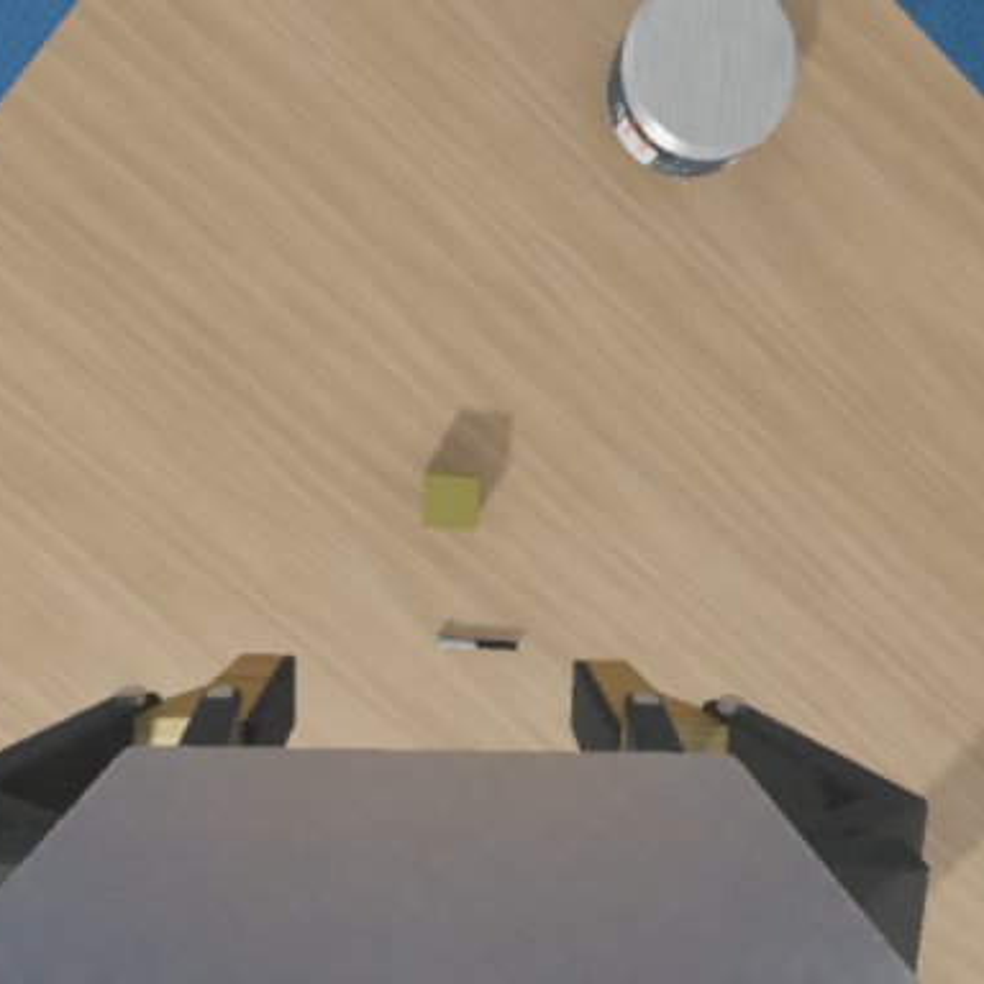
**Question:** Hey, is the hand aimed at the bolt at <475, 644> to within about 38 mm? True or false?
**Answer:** false

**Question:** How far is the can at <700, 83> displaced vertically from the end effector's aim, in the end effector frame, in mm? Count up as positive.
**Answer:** 207

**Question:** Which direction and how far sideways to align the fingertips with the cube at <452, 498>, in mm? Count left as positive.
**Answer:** -7

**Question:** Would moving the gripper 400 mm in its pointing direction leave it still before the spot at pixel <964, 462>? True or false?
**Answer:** false

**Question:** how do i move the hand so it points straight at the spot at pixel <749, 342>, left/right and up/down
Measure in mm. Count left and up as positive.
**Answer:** [-169, 91]

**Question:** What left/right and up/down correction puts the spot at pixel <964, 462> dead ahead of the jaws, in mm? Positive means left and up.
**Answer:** [-296, 25]

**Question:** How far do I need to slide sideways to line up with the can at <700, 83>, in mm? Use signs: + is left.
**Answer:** -124

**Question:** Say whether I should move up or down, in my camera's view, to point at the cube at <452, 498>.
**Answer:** up

